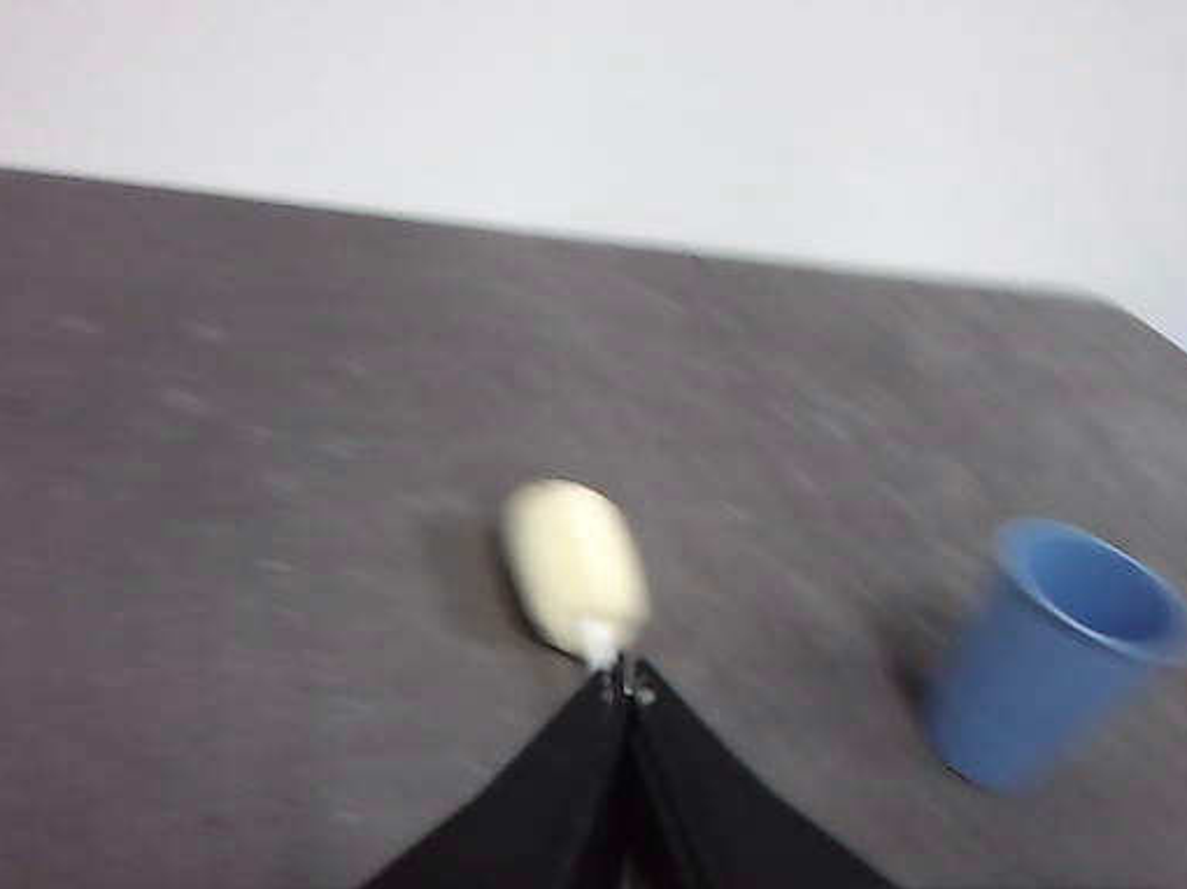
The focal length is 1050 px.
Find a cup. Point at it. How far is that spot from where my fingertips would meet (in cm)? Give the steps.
Where the fingertips would meet: at (624, 696), depth ≈ 13.3 cm
Cup: at (1062, 652), depth ≈ 42.4 cm
Forward = object depth - fingertip depth = 42.4 - 13.3 = 29.1 cm
Right of the fingertips ≈ 17.5 cm
Down from the fingertips ≈ 4.1 cm
Total distance = √(forward² + right² + down²) = √(29.1² + 17.5² + 4.1²) = 34.2 cm
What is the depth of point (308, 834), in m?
0.36
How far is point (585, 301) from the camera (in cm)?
76.3
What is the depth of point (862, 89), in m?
0.83
